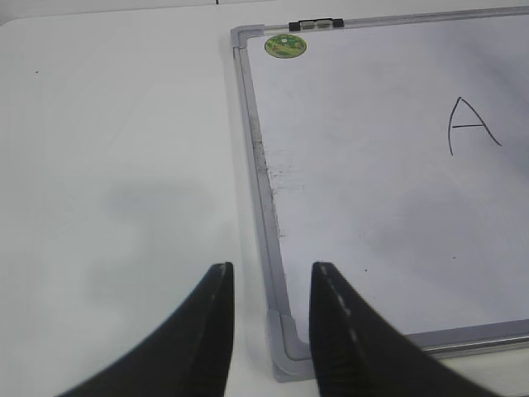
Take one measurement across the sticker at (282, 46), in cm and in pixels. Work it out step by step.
True size ≈ 5.3 cm
Edges: (265, 46), (306, 46)
Size in the image = 306 - 265 = 41 px
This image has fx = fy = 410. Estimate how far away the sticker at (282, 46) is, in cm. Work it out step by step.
Depth = focal length * true size / size in the image = 410 * 5.3 / 41 = 53.0 cm
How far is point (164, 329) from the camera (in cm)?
8.1
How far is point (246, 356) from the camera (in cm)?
29.8
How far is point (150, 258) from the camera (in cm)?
34.9
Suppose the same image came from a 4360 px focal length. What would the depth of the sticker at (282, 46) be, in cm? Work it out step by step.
Depth = focal length * true size / size in the image = 4360 * 5.3 / 41 = 563.6 cm
